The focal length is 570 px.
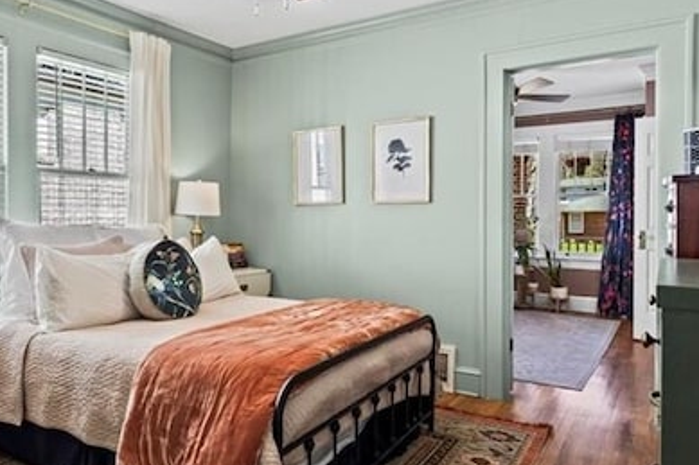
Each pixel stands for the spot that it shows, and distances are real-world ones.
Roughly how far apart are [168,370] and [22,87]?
234cm

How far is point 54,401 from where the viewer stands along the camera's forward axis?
7.78 ft

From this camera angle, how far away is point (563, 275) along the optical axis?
7.66 m

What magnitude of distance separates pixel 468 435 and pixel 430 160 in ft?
6.10

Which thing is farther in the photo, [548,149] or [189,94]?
[548,149]

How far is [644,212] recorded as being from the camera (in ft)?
19.1

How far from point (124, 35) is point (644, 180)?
485 cm

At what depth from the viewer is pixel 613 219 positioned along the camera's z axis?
283 inches

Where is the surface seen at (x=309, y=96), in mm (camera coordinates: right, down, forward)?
(-339, -1125, 4643)

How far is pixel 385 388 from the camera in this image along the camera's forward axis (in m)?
2.65

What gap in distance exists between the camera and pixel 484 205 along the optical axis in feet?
13.0

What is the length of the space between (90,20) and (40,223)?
145 centimetres

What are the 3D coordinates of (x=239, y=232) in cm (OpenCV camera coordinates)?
(-100, 0, 504)

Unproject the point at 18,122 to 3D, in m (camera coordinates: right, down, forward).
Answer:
(-2.06, -0.68, 3.31)

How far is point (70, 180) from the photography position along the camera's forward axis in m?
3.67

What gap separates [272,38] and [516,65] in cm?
202

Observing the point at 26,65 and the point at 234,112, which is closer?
the point at 26,65

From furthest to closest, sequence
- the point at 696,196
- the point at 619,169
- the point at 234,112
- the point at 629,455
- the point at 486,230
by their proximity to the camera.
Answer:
1. the point at 619,169
2. the point at 234,112
3. the point at 486,230
4. the point at 629,455
5. the point at 696,196

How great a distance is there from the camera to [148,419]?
203 cm

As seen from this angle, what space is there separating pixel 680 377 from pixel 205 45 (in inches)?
176

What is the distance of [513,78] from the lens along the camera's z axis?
404cm

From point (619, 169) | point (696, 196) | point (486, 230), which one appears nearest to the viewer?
point (696, 196)

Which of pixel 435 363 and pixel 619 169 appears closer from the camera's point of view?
pixel 435 363
